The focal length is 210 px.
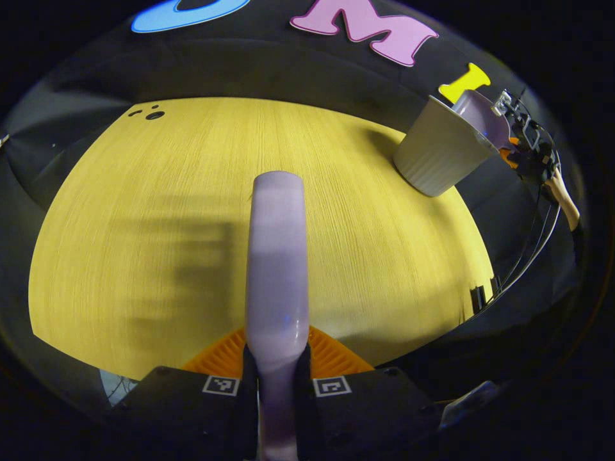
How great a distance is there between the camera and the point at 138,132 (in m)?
0.274

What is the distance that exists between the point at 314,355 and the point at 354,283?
17.3cm

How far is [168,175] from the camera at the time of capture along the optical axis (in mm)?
250

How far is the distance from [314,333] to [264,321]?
42 millimetres

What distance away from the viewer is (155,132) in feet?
0.939

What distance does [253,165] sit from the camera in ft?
1.018

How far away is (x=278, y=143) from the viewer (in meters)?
0.362

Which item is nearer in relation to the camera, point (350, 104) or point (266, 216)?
point (266, 216)

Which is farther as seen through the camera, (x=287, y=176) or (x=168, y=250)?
(x=168, y=250)

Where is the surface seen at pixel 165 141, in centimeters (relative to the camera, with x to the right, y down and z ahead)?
(-25.6, -19.5, 28.2)

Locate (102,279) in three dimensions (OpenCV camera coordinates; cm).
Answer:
(-24.4, 6.8, 14.6)

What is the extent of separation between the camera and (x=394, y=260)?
11.92 inches

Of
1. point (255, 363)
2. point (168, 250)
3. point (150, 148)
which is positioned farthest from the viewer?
point (150, 148)

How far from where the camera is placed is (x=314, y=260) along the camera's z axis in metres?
0.258

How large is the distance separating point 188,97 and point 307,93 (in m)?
0.331

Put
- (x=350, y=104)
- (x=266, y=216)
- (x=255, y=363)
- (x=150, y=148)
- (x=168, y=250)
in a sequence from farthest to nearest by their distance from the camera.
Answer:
(x=350, y=104), (x=150, y=148), (x=168, y=250), (x=266, y=216), (x=255, y=363)

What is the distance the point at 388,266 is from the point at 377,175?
223 mm

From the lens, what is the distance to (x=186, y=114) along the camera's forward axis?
0.339m

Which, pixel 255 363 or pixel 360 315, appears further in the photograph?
pixel 360 315

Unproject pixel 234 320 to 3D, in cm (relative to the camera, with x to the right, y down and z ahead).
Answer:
(-7.5, 11.0, 19.0)

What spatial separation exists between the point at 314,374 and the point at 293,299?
50 millimetres

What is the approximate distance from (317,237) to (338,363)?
0.201m

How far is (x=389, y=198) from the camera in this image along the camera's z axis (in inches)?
14.88
